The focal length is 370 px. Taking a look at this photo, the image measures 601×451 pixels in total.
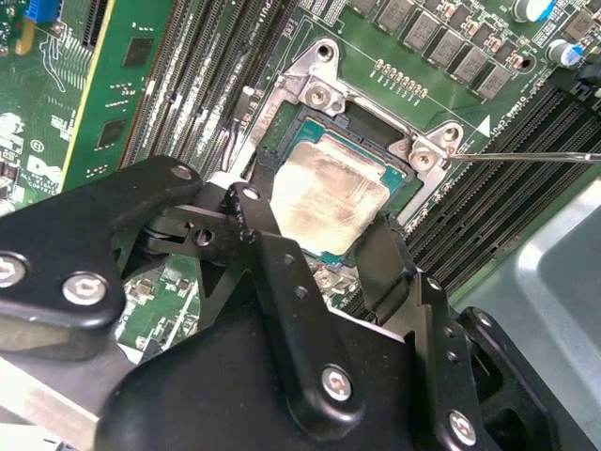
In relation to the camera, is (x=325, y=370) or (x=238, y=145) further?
(x=238, y=145)

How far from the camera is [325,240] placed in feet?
0.52

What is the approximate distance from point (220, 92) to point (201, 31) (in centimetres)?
2.0

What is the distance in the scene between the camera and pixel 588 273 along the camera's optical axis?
0.460 ft

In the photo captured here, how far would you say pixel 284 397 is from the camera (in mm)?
62

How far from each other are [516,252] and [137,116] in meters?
0.17

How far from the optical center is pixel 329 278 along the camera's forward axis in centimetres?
17.4

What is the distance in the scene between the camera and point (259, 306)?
3.07 inches

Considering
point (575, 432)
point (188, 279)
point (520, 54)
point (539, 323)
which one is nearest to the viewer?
point (575, 432)

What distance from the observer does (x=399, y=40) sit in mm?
124

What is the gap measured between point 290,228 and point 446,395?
0.10m

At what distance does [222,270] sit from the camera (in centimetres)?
10.8

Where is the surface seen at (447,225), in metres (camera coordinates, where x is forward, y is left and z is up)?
(0.161, -0.064, -0.001)

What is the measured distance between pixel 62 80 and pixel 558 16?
0.17 meters

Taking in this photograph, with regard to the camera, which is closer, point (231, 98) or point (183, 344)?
point (183, 344)

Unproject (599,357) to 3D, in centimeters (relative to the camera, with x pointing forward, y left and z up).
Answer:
(12.3, -10.1, -4.5)

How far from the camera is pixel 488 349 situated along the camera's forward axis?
0.10 m
